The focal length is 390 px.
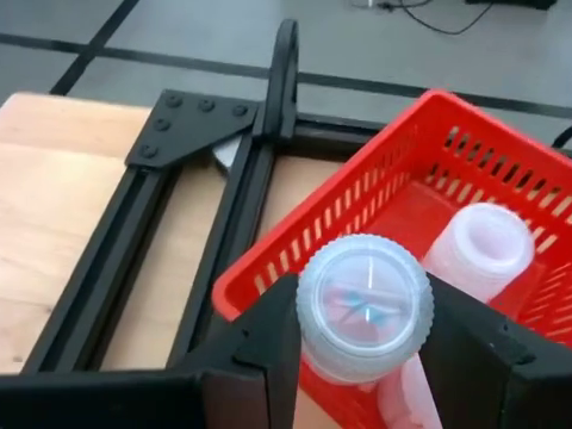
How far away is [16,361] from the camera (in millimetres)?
179

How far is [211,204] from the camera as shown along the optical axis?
0.23 m

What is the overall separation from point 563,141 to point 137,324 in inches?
53.13

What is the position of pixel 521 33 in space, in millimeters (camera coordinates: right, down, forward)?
(1088, -836, 1687)

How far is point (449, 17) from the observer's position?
1.76 meters

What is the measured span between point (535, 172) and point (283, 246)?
0.12m

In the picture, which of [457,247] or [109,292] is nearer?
[457,247]

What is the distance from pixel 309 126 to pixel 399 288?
161mm

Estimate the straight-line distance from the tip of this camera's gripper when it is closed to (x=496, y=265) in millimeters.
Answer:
57

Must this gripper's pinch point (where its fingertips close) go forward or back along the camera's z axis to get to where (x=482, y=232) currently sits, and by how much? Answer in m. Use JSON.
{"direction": "forward", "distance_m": 0.025}

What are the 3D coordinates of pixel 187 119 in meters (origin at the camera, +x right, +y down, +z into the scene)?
(-0.057, -0.055, 0.231)

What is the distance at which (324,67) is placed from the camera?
159.2 centimetres

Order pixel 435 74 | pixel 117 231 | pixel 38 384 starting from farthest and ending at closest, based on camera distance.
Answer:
pixel 435 74 > pixel 117 231 > pixel 38 384

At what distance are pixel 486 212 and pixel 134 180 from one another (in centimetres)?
17.4

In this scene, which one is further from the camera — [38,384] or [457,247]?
[457,247]

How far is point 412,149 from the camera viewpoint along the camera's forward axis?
0.655 ft

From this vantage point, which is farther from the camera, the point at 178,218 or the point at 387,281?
the point at 178,218

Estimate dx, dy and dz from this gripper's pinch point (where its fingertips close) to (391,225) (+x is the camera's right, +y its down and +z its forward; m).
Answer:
(0.038, -0.014, 0.101)

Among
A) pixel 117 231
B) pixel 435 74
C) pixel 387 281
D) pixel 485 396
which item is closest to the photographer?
pixel 485 396

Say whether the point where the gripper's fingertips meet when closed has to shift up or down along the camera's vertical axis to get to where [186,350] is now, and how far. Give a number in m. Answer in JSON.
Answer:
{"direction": "down", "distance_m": 0.035}

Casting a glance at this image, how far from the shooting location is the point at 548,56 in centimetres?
159.9

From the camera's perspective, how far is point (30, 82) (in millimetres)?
1618

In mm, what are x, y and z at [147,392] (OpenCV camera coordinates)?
(-12, 16, 36)

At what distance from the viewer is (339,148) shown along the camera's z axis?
0.765 ft

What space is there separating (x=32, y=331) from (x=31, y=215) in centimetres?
6.8

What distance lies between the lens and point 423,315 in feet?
0.28

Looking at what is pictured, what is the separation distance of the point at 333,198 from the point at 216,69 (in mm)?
1634
